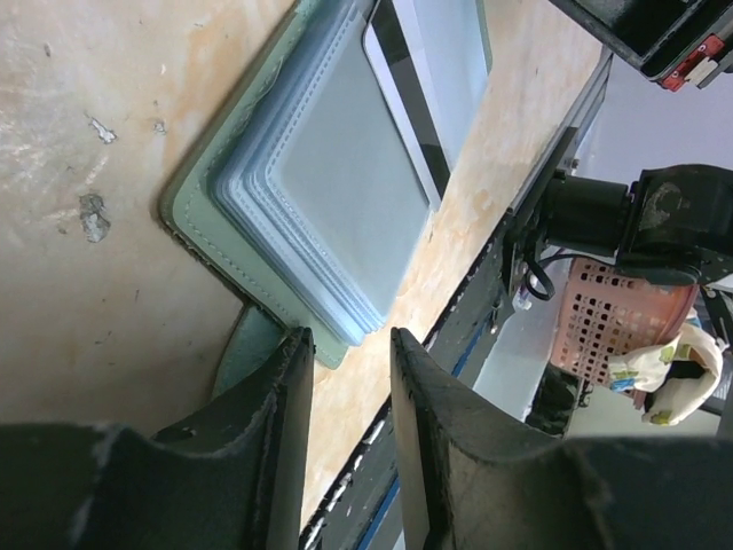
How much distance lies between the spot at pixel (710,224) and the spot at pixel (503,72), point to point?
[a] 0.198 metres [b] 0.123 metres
[a] 0.198 metres
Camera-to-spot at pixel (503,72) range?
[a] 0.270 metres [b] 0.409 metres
[a] 0.270 metres
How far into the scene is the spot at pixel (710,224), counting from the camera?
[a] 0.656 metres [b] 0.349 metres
[b] 0.349 metres
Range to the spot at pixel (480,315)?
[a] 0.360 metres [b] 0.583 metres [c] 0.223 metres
[a] 0.360 metres
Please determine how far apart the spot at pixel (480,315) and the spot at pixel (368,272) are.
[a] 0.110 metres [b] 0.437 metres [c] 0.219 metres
[c] 0.219 metres
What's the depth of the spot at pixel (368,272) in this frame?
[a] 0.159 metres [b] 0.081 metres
[a] 0.159 metres
